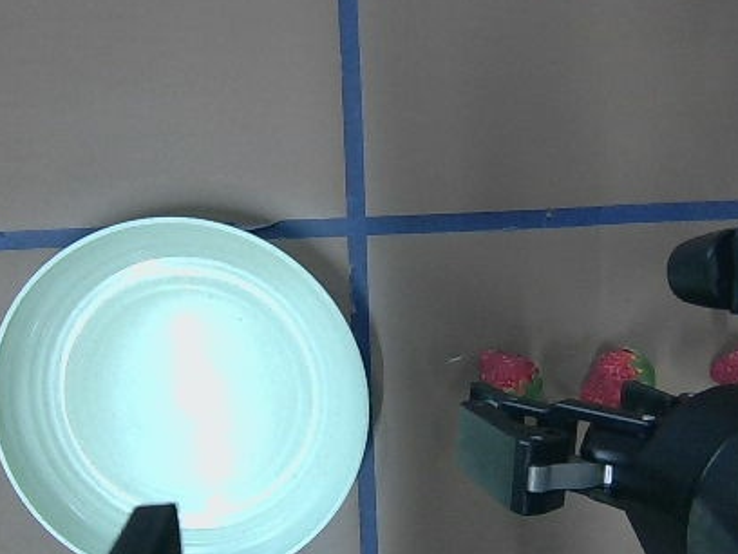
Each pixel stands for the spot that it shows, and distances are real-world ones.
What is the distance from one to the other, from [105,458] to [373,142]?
22.2 cm

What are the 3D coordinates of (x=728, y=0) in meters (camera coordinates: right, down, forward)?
(0.177, -0.136, 0.423)

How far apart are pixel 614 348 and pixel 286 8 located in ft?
0.799

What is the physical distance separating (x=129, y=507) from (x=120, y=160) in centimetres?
18.7

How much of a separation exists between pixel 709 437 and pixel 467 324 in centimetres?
20.4

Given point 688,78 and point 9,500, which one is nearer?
point 688,78

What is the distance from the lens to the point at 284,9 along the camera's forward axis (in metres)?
0.428

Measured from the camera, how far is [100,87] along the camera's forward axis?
1.427 ft

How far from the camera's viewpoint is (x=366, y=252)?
1.458 feet

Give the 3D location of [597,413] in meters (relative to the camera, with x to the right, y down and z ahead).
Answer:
(0.080, 0.048, 0.294)

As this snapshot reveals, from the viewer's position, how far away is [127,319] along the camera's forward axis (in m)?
0.444

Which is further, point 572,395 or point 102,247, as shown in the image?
point 572,395

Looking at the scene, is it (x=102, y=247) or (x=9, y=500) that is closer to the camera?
(x=102, y=247)

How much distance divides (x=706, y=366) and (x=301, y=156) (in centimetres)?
24.1

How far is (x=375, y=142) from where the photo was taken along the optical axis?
436 millimetres

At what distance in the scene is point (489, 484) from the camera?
0.313m

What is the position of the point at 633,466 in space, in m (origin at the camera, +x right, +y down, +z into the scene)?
(0.087, 0.062, 0.275)

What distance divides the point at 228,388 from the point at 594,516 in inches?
8.40

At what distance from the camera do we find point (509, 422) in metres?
0.317

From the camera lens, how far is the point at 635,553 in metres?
0.466

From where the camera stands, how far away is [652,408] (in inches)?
11.05
